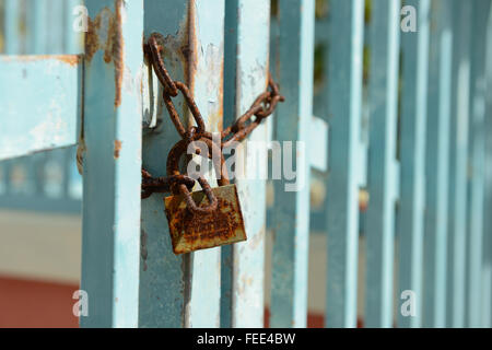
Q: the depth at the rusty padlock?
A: about 58.7 centimetres
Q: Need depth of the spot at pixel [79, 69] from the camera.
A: about 54.4 centimetres
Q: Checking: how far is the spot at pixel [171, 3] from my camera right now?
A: about 60.2 centimetres
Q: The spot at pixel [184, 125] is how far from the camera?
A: about 60.6 centimetres
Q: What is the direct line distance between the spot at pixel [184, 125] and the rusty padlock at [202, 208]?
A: about 6.2 centimetres
